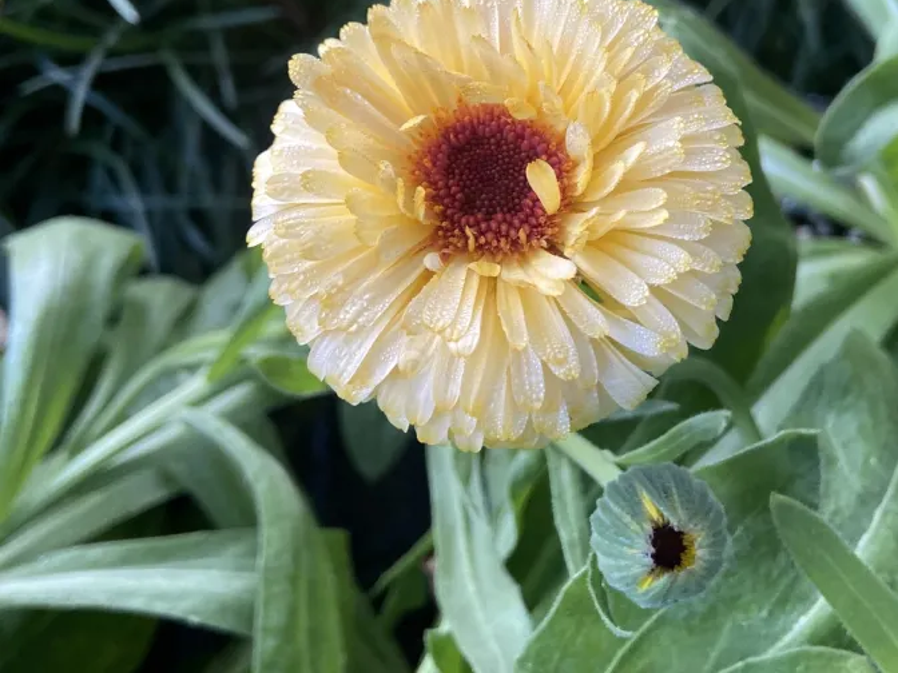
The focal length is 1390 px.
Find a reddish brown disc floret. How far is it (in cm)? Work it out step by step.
Pixel: (488, 180)
Edge pixels: (469, 106), (507, 253)
Span in the image = √((507 - 469)² + (253 - 106)²) = 152 px
True span ≈ 2.1 cm
Distance = focal length × true span / span in the image = 1390 × 2.1 / 152 = 19.2 cm
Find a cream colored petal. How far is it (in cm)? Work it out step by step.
Pixel: (551, 335)
Edge pixels: (528, 290), (572, 378)
Span in the image = √((572 - 528)² + (378 - 290)²) = 98 px
True span ≈ 1.2 cm
Distance = focal length × true span / span in the image = 1390 × 1.2 / 98 = 17.0 cm
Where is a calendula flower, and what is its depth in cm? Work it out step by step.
Pixel: (501, 208)
Edge pixels: (249, 241), (742, 164)
Span in the image = √((742 - 249)² + (241 - 164)²) = 499 px
True span ≈ 6.3 cm
Distance = focal length × true span / span in the image = 1390 × 6.3 / 499 = 17.5 cm
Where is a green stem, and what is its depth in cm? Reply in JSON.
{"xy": [588, 458], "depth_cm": 19.8}
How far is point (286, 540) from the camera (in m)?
0.228
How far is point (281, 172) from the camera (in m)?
0.177
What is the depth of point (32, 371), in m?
0.261
